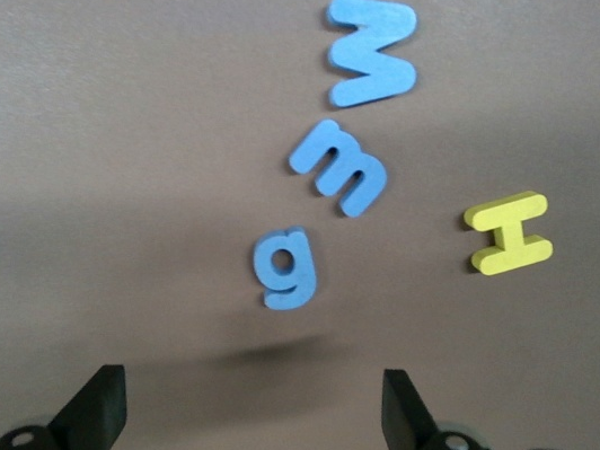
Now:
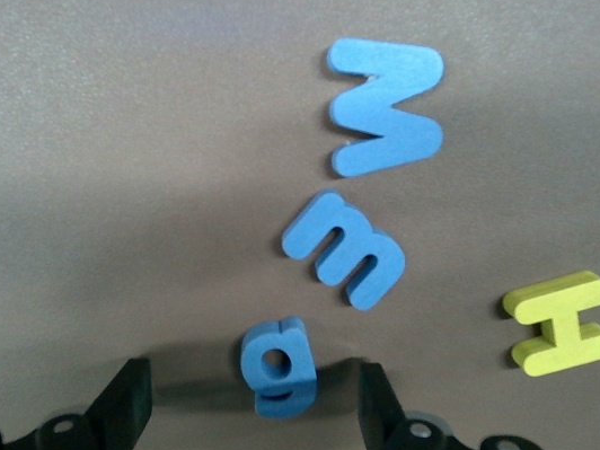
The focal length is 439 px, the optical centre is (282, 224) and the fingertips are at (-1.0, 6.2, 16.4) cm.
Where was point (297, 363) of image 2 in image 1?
[299, 261]
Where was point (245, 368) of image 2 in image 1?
[257, 266]
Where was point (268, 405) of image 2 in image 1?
[277, 297]
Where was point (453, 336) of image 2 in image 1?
[425, 245]
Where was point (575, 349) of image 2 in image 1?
[520, 252]
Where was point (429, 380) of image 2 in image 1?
[405, 282]
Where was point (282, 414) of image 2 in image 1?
[288, 305]
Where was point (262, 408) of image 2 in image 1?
[271, 300]
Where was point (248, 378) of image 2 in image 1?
[261, 275]
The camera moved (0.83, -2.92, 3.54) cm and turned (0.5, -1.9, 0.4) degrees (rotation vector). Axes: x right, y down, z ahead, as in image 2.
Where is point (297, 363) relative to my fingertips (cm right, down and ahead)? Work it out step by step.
Match in image 1: (299, 261)
Lens distortion: small
With the camera's turn undone = (299, 261) rotated by (-0.5, 1.9, -0.4) degrees = (314, 265)
Shift in y = 265 - 363 = -98 px
Pixels from centre = 265 - 224 = 41 px
Depth = (focal length * move down - pixels from centre * move ahead) / shift = (439 * (-2.92) - 41 * 3.54) / (-98) = (-1281.88 - 145.14) / (-98) = -1427.02 / (-98) = 14.6 cm
Right of the camera = (x - centre x) * depth / focal length = (297 - 282) * 14.6 / 439 = 0.5 cm
Down from the camera = (y - centre y) * depth / focal length = (363 - 224) * 14.6 / 439 = 4.6 cm
From the fingertips = (right, down, depth) - fingertips = (0.5, 4.6, 14.6) - (-1.0, 6.2, 16.4) = (1.5, -1.6, -1.8) cm
Between the fingers? maybe
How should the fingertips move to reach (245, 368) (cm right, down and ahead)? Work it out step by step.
Match in image 1: (257, 266)
Lens distortion: small
With the camera's turn undone = (257, 266) rotated by (-0.5, 1.9, -0.4) degrees = (272, 270)
Shift in y = 270 - 368 = -98 px
Pixels from centre = 270 - 224 = 46 px
Depth = (focal length * move down - pixels from centre * move ahead) / shift = (439 * (-2.92) - 46 * 3.54) / (-98) = (-1281.88 - 162.84) / (-98) = -1444.72 / (-98) = 14.7 cm
Right of the camera = (x - centre x) * depth / focal length = (245 - 282) * 14.7 / 439 = -1.2 cm
Down from the camera = (y - centre y) * depth / focal length = (368 - 224) * 14.7 / 439 = 4.8 cm
From the fingertips = (right, down, depth) - fingertips = (-1.2, 4.8, 14.7) - (-1.0, 6.2, 16.4) = (-0.2, -1.4, -1.7) cm
Between the fingers? maybe
